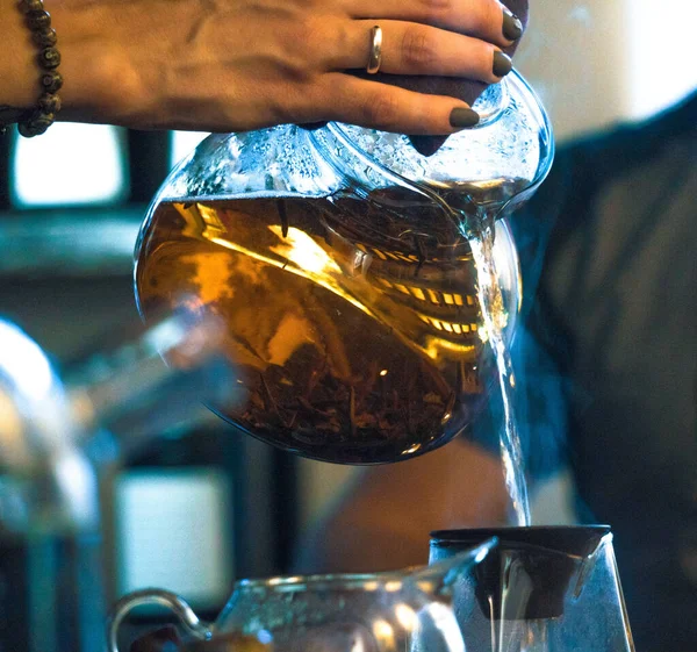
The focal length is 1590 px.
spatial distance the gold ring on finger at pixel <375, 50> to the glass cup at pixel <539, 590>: 21.2 cm
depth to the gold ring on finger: 60.6 cm
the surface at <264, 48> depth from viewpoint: 62.9 cm
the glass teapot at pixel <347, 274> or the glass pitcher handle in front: the glass pitcher handle
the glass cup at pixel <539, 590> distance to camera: 57.3 cm
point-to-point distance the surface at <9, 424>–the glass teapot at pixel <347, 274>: 17.4 cm
